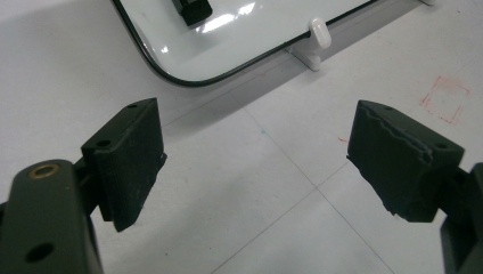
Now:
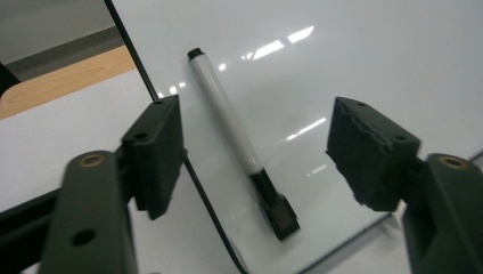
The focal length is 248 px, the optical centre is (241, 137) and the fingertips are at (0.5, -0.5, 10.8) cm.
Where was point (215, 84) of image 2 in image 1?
out of view
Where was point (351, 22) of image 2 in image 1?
out of view
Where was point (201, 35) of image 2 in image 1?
out of view
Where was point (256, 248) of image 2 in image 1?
[167, 38]
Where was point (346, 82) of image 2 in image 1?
out of view
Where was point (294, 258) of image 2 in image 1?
[214, 59]
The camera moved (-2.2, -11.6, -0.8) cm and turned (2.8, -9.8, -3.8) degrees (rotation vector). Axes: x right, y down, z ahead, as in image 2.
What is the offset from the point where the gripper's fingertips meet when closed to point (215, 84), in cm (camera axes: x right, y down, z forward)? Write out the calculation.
In image 1: out of view, so can't triangulate
Depth ≈ 13.9 cm
Right of the camera = (x - centre x) * depth / focal length = (215 - 241) * 13.9 / 248 = -1.5 cm
Down from the camera = (y - centre y) * depth / focal length = (84 - 137) * 13.9 / 248 = -3.0 cm
Offset = (right, down, depth) - fingertips = (-1.5, -3.0, 13.9) - (0.5, -0.5, 10.8) = (-2.0, -2.5, 3.1) cm
Between the fingers? no
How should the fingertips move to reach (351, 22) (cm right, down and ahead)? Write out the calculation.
In image 1: out of view, so can't triangulate
Depth ≈ 16.5 cm
Right of the camera = (x - centre x) * depth / focal length = (351 - 241) * 16.5 / 248 = 7.3 cm
Down from the camera = (y - centre y) * depth / focal length = (22 - 137) * 16.5 / 248 = -7.7 cm
Offset = (right, down, depth) - fingertips = (7.3, -7.7, 16.5) - (0.5, -0.5, 10.8) = (6.8, -7.2, 5.7) cm
Between the fingers? no
